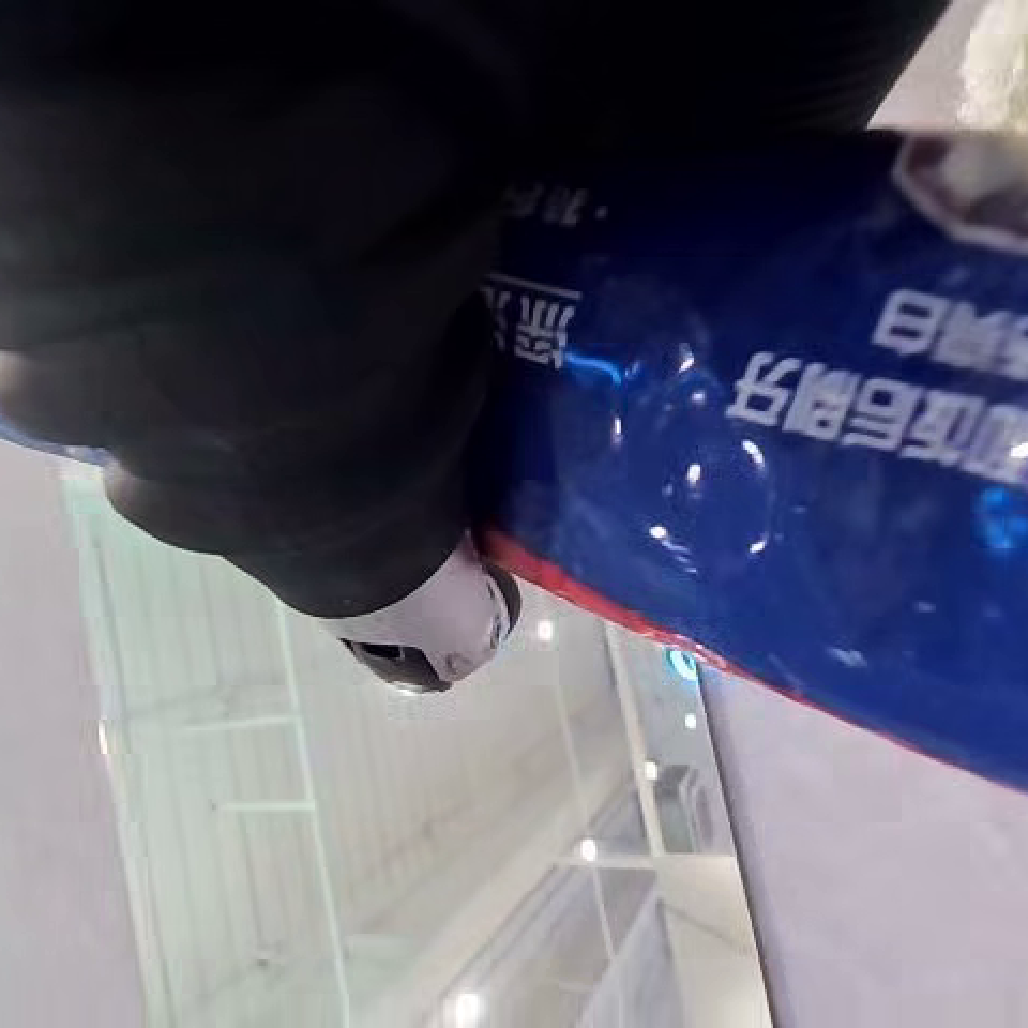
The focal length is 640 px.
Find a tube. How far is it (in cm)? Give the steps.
Position in the image: (832, 470)
Edges: (822, 138), (822, 707)
Apparent size = 707 - 138 = 569 px
Physical size ≈ 5.6 cm
Depth = focal length * physical size / apparent size = 640 * 5.6 / 569 = 6.3 cm
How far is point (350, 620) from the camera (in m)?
0.077
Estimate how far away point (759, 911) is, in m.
0.360
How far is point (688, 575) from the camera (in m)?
0.072
